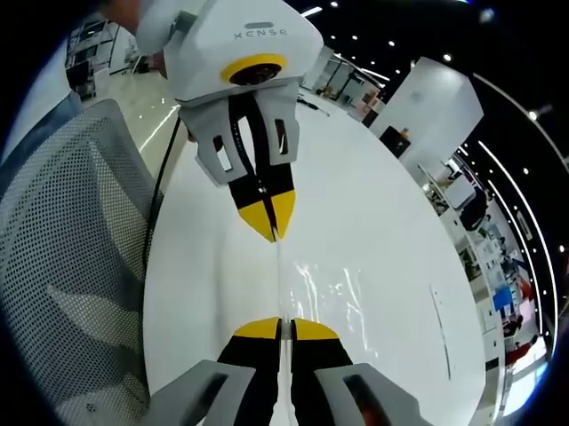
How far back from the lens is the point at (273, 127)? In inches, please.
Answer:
I'd estimate 4.9 inches.
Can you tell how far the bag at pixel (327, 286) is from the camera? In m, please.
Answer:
0.250 meters or so.
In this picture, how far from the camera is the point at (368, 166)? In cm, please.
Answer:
It's 64.5 centimeters away.
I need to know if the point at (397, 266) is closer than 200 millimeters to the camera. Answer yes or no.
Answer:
No
